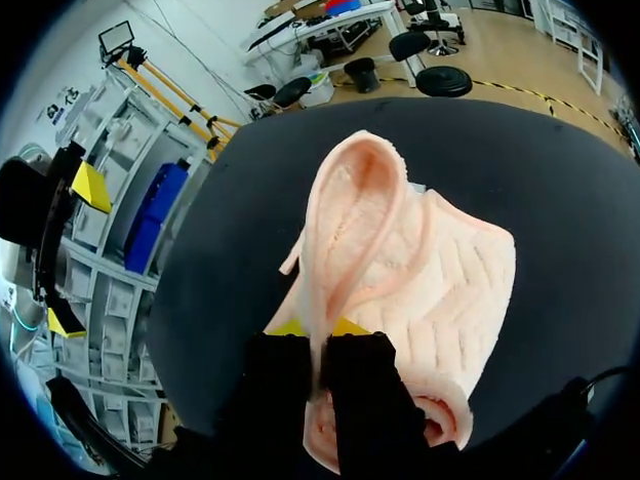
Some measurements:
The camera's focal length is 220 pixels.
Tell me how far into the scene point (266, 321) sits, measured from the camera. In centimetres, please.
around 22.8 centimeters

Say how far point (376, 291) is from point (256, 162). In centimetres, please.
around 33.1 centimeters

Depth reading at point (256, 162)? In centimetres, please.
around 37.4 centimeters

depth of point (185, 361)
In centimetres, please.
around 28.2 centimeters

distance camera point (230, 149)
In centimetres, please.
around 47.8 centimeters

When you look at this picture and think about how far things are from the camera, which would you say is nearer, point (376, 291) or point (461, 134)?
point (376, 291)

